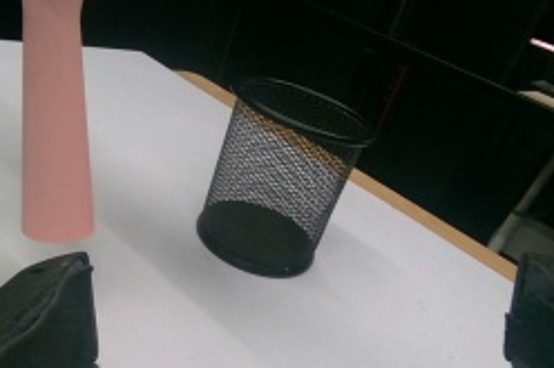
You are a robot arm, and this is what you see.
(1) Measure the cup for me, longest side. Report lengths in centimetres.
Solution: around 12.6cm
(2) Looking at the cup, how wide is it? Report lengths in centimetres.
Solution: I'd say 7.5cm.
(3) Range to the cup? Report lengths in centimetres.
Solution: 27.0cm, roughly.
